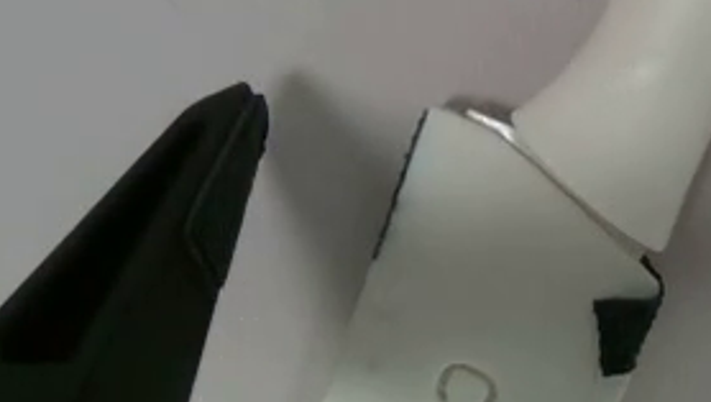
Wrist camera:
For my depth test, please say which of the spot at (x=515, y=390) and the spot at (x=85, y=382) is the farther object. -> the spot at (x=515, y=390)
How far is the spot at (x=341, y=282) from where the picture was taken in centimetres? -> 14.7 cm
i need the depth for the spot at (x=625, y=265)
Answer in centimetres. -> 11.7 cm
